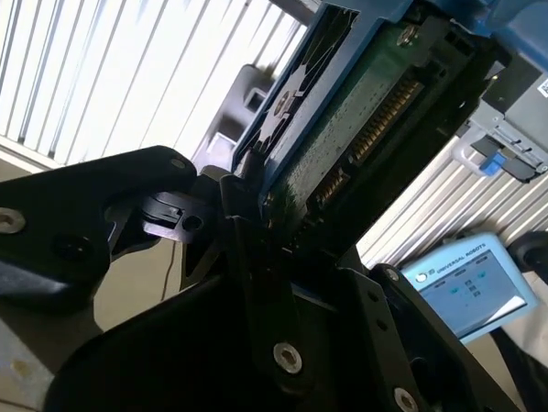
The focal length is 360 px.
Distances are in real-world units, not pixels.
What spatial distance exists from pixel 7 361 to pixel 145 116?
44.6 cm

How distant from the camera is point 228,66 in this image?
433 millimetres

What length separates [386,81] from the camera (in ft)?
0.305

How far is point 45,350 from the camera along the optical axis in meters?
0.059

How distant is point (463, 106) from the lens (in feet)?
0.285

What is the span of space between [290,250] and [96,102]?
17.46 inches

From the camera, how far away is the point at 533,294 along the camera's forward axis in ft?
1.986

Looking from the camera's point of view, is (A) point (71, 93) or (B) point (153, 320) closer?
(B) point (153, 320)

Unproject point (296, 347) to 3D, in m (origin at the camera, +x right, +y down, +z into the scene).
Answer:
(0.004, 0.027, 0.071)

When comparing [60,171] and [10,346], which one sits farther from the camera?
[60,171]

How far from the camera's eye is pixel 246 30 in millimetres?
413

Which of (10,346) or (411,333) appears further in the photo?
(411,333)

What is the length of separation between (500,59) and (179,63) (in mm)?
411

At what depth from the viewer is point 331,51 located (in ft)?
0.423

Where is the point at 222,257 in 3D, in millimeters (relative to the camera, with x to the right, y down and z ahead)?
(-14, 14, 96)

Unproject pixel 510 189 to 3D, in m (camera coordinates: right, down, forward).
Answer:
(0.343, -0.024, 0.529)

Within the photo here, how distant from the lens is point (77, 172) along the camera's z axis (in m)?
0.086

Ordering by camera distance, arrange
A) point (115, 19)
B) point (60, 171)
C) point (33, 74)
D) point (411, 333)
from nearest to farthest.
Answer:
1. point (60, 171)
2. point (411, 333)
3. point (115, 19)
4. point (33, 74)

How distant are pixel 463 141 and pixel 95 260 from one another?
1.181 feet

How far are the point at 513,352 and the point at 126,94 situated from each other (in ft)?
3.411

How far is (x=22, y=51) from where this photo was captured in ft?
1.383

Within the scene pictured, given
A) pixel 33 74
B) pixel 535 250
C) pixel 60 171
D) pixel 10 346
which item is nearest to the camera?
pixel 10 346
